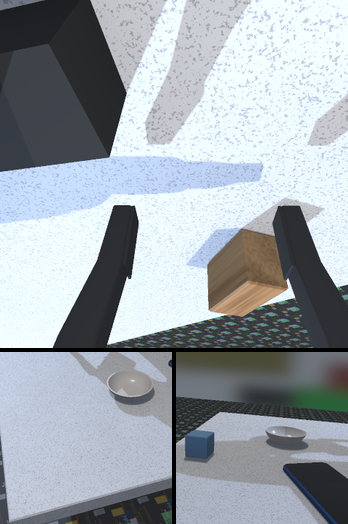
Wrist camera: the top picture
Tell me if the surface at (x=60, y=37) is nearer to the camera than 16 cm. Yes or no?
yes
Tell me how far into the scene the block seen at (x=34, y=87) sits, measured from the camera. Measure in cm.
Roughly 8.3 cm.
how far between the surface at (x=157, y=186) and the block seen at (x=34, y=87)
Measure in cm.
That's roughly 9.7 cm.
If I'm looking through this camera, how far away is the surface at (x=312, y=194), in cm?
It's 17.0 cm away.
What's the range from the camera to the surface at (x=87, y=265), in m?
Close to 0.250 m.
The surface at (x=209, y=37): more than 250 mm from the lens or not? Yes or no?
no
